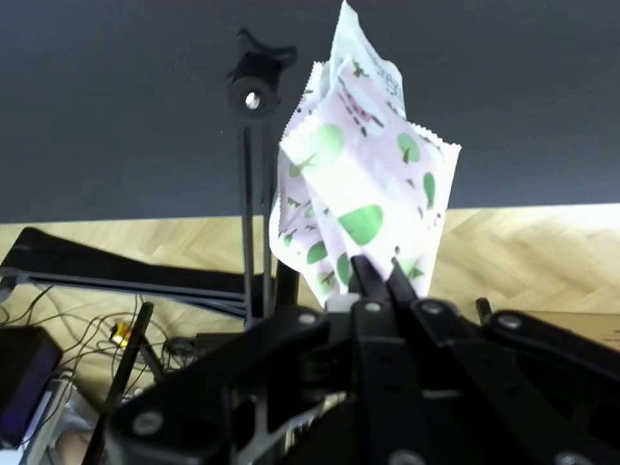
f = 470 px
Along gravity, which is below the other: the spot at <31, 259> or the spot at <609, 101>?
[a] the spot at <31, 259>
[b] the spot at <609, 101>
b
